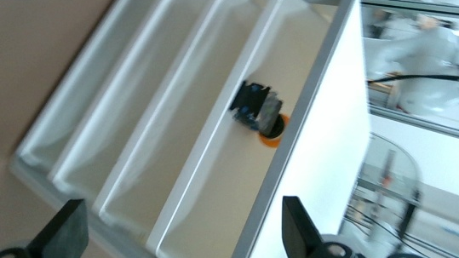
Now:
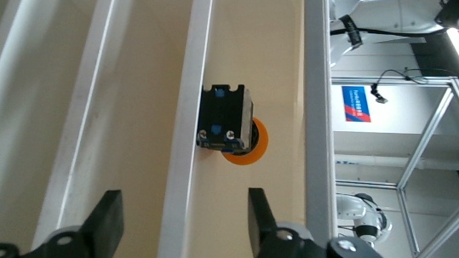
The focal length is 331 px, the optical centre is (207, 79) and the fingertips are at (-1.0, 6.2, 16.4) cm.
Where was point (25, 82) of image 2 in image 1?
[150, 53]
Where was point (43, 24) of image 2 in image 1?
[169, 19]
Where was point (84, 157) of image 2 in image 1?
[167, 105]
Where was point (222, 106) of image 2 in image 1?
[253, 97]
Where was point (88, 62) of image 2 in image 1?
[183, 51]
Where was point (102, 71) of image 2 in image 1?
[191, 58]
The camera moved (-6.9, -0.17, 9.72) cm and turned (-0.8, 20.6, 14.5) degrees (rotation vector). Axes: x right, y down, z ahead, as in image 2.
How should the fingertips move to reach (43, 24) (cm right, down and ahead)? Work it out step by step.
In image 1: (169, 19)
Lens distortion: small, but the parallax is too slight for a reliable depth
Depth by eye ≈ 23.7 cm
Right of the camera = (x - centre x) * depth / focal length = (43 - 207) * 23.7 / 331 = -11.7 cm
Down from the camera = (y - centre y) * depth / focal length = (24 - 79) * 23.7 / 331 = -3.9 cm
Offset = (right, down, depth) - fingertips = (-11.7, -3.9, 23.7) - (-1.0, 6.2, 16.4) = (-10.7, -10.1, 7.3) cm
Would the fingertips close on that exact spot? no
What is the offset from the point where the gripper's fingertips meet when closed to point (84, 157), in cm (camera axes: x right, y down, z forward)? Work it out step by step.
In image 1: (167, 105)
Lens distortion: small
With the camera's turn undone = (167, 105) rotated by (0.8, -20.6, -14.5) degrees = (45, 130)
Parallax in x = 45 - 84 = -39 px
Pixels from centre = 45 - 207 = -162 px
Depth = (focal length * move right - pixels from centre * move ahead) / parallax = (331 * (-6.9) - (-162) * 9.72) / (-39) = (-2283.9 - (-1574.64)) / (-39) = -709.26 / (-39) = 18.2 cm
Right of the camera = (x - centre x) * depth / focal length = (84 - 207) * 18.2 / 331 = -6.8 cm
Down from the camera = (y - centre y) * depth / focal length = (157 - 79) * 18.2 / 331 = 4.3 cm
Offset = (right, down, depth) - fingertips = (-6.8, 4.3, 18.2) - (-1.0, 6.2, 16.4) = (-5.8, -1.9, 1.8) cm
Would the fingertips close on that exact spot? no
